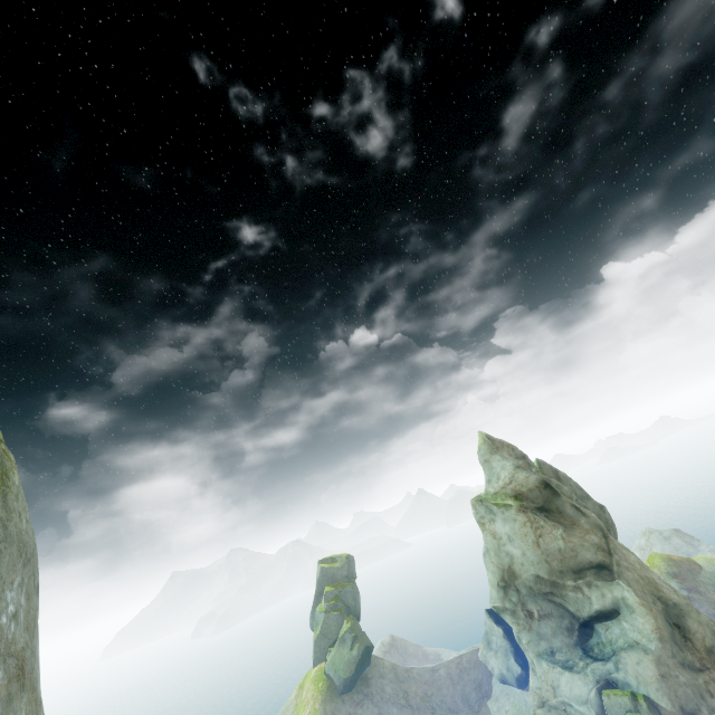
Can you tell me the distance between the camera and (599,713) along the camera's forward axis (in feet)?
88.1

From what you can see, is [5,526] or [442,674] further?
[442,674]

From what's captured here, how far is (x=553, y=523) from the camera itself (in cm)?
3597

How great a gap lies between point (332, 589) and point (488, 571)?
113 feet

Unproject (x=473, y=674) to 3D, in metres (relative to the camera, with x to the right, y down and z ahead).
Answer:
(16.65, 45.60, 51.47)

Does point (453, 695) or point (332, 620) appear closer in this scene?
point (453, 695)

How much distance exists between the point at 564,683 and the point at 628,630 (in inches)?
272

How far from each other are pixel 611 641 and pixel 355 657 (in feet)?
123

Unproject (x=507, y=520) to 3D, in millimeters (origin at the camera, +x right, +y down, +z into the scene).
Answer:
(15985, 17292, 38031)

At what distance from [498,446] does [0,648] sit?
157 ft

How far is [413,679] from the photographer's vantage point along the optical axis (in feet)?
175

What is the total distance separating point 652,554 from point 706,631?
29.4 m

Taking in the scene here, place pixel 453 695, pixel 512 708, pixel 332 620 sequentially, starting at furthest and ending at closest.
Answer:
pixel 332 620
pixel 453 695
pixel 512 708

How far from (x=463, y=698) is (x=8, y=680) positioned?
68.3 m

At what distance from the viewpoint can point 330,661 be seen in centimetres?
5400

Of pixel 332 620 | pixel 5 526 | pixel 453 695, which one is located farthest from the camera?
pixel 332 620

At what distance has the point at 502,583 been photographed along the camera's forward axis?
120 feet

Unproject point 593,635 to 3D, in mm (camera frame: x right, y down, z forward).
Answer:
(21150, 24850, 32000)

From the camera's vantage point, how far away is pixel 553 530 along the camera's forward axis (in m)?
35.6

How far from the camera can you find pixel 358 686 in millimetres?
52125

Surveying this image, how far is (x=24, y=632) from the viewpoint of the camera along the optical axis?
5.26 feet

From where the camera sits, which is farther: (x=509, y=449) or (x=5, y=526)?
(x=509, y=449)

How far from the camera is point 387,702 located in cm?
5025
